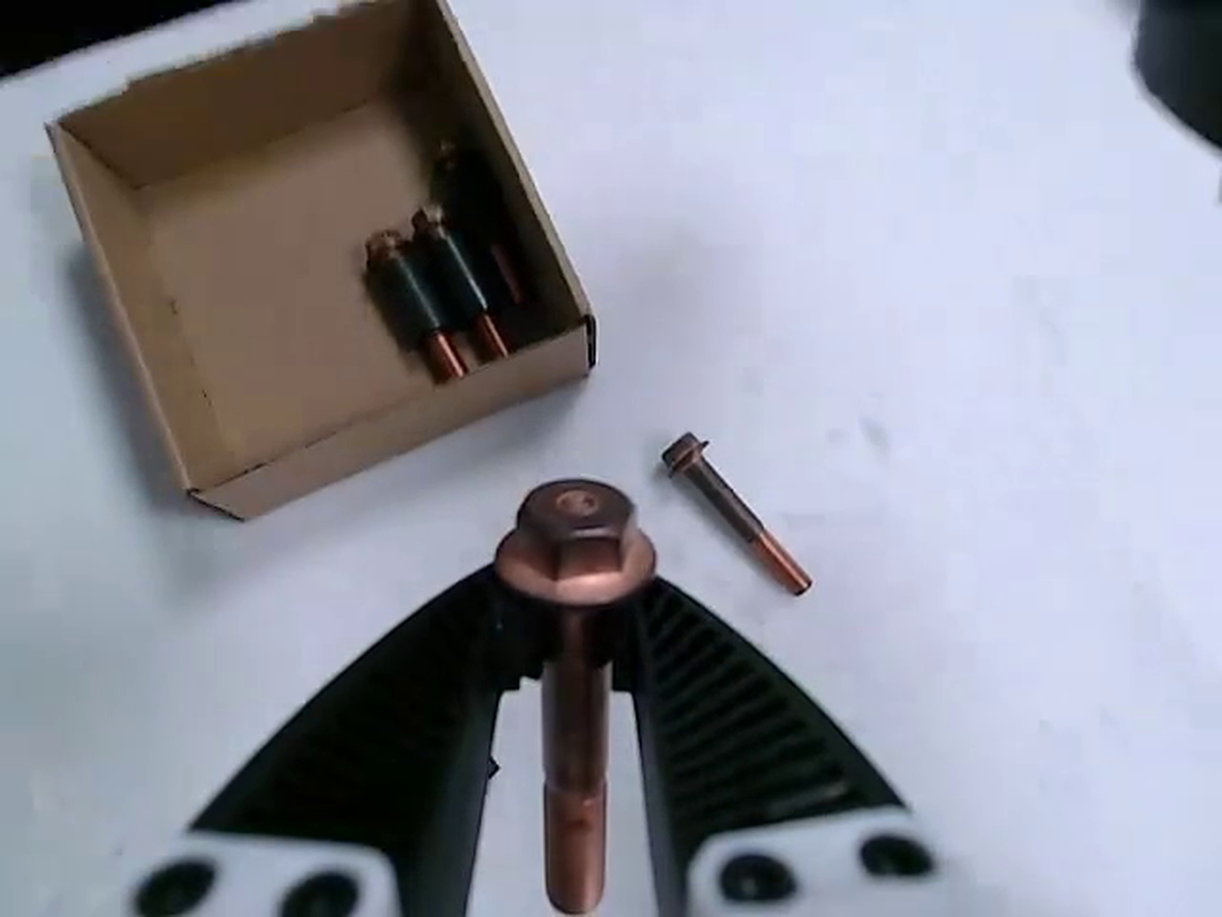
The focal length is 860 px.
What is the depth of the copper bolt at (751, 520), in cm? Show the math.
Physical size ≈ 7.4 cm
Endpoints: (675, 443), (811, 582)
Size in the image = √((811 - 675)² + (582 - 443)²) = 194 px
Distance = focal length · physical size / size in the image = 860 · 7.4 / 194 = 32.8 cm
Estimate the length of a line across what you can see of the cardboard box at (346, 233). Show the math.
Physical size ≈ 15.1 cm
Endpoints: (121, 330), (519, 159)
Size in the image = √((519 - 121)² + (330 - 159)²) = 433 px
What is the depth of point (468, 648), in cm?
11.0
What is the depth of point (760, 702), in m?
0.101
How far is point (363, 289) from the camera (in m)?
0.359
